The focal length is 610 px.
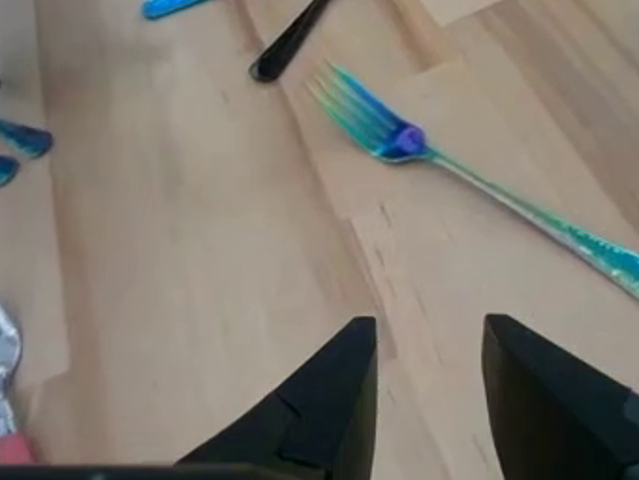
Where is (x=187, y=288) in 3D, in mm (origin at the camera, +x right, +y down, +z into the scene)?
(-60, 23, 289)

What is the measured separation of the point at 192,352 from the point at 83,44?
244 millimetres

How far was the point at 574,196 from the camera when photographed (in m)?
0.256

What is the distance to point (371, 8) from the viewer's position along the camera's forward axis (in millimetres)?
352

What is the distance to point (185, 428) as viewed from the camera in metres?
0.255

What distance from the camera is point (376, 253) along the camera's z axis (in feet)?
0.885

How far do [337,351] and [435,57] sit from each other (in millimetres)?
263

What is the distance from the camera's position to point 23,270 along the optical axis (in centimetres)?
32.2

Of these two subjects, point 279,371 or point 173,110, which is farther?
point 173,110

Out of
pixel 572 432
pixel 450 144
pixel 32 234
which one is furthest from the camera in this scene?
pixel 32 234

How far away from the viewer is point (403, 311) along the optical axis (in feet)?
0.830

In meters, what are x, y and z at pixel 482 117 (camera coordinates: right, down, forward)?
(0.080, -0.060, 0.292)

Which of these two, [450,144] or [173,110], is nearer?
[450,144]

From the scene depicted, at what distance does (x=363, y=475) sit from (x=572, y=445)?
2.9 cm

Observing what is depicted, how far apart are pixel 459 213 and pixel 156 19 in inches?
9.83

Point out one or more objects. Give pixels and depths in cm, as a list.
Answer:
- blue-teal fork (515, 204): 26.0 cm

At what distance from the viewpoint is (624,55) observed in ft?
0.937

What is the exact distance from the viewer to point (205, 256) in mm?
295
